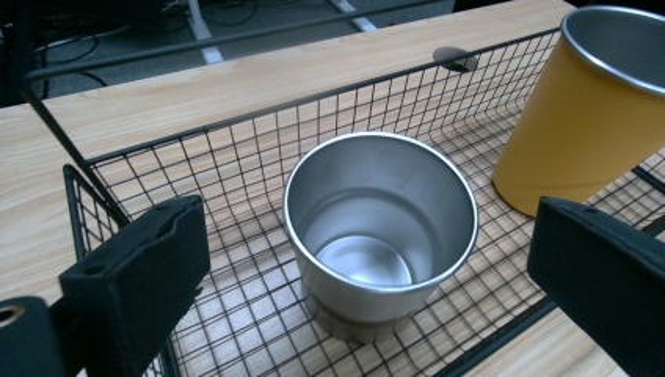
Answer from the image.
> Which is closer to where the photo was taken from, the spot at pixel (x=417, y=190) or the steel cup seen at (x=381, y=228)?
the spot at pixel (x=417, y=190)
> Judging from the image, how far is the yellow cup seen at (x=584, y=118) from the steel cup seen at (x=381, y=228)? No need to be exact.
122 mm
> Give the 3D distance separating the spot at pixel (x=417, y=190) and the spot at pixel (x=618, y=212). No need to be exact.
185 mm
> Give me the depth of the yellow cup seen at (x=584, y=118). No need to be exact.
172 mm
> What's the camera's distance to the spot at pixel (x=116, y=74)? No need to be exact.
1318 mm
